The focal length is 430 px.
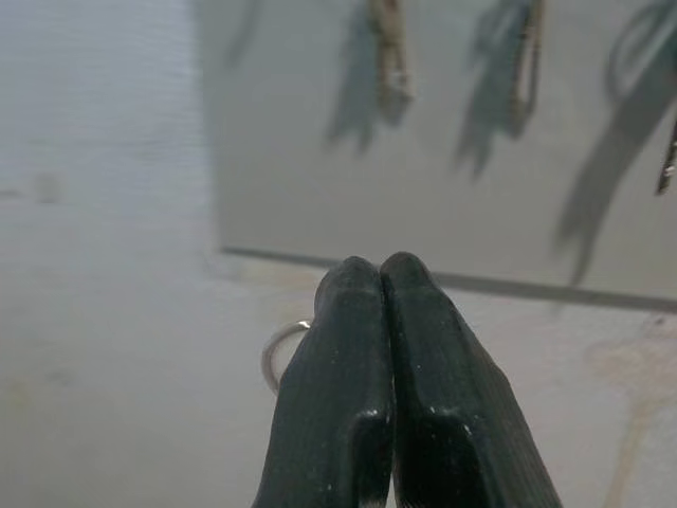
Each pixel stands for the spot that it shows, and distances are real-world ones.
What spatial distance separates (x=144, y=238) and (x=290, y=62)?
0.156 metres

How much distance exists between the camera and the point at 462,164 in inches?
7.96

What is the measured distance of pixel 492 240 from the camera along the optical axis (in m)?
0.213

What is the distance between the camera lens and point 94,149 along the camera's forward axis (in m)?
0.268

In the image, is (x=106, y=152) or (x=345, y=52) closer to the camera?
(x=345, y=52)

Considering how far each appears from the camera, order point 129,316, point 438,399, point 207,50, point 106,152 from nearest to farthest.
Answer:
point 438,399 < point 207,50 < point 106,152 < point 129,316

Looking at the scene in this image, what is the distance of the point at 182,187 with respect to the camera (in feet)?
0.851

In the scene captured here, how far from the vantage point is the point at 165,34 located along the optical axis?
8.80 inches

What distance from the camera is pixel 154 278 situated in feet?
0.970

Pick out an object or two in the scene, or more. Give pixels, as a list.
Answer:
- key ring (277, 355)

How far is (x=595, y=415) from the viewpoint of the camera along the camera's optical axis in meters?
0.238

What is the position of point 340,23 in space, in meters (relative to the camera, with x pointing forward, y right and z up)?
(0.193, 0.001, 0.103)

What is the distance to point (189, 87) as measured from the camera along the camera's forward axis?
23.1cm

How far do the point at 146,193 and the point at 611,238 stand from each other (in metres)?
0.261

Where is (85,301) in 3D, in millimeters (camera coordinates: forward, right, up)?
(327, -196, -39)

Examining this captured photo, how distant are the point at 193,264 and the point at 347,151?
0.436 feet

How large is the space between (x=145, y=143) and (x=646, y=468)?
13.64 inches

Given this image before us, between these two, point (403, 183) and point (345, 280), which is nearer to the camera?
point (345, 280)
